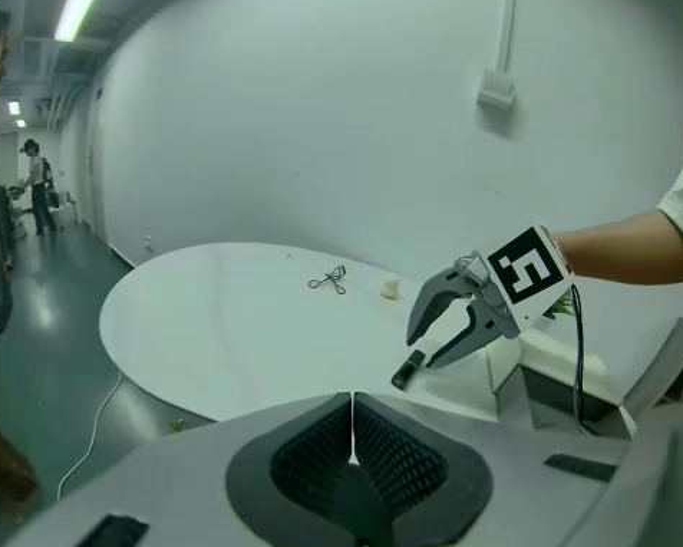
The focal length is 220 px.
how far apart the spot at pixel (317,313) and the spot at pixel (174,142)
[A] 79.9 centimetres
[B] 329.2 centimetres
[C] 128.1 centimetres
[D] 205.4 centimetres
C
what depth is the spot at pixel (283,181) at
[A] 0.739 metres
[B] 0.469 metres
A
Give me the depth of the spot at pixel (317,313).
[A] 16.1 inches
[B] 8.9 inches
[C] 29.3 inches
A
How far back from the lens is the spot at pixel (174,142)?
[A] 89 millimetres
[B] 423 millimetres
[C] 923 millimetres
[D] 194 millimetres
C
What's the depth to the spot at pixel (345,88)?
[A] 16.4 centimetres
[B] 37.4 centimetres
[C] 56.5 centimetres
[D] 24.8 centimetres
C
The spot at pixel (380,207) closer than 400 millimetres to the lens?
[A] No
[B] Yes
A
